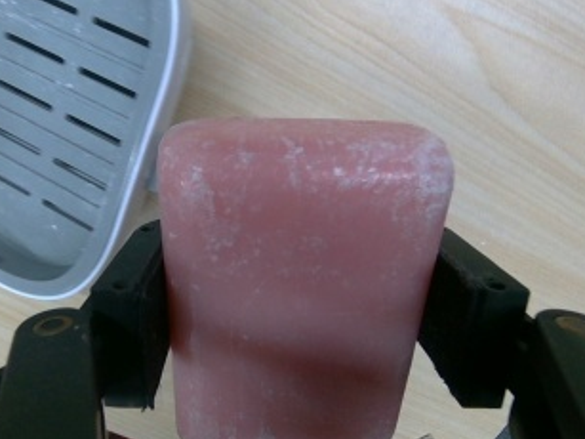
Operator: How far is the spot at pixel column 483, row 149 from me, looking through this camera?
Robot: 18.6 cm
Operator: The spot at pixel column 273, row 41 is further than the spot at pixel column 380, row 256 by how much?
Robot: 9.2 cm
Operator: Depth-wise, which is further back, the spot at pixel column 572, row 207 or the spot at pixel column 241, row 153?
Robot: The spot at pixel column 572, row 207
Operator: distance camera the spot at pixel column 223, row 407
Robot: 8.5 cm
